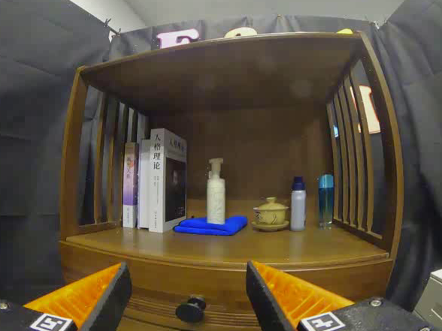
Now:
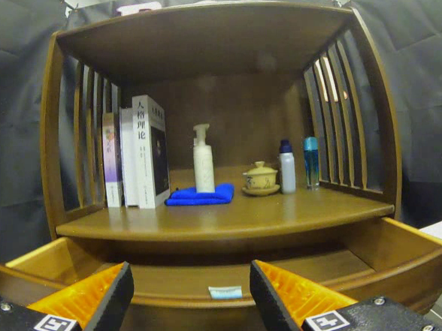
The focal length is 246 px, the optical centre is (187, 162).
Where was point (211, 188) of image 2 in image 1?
[221, 220]
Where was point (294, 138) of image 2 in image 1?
[310, 174]
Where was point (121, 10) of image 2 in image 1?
[160, 37]
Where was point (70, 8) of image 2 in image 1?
[113, 32]
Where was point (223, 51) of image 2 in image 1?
[238, 86]
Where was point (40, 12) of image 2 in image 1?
[84, 35]
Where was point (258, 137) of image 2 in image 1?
[276, 172]
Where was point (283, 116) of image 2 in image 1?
[304, 151]
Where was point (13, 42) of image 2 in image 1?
[57, 64]
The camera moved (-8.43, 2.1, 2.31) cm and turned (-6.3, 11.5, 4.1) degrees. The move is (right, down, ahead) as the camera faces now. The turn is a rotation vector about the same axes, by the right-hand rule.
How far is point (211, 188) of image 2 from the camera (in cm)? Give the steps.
Match in image 1: (221, 220)
Lens distortion: too large to triangulate
Depth ≈ 56.3 cm
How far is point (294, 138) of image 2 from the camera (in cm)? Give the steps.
Match in image 1: (310, 174)
Lens distortion: too large to triangulate
Depth ≈ 64.3 cm
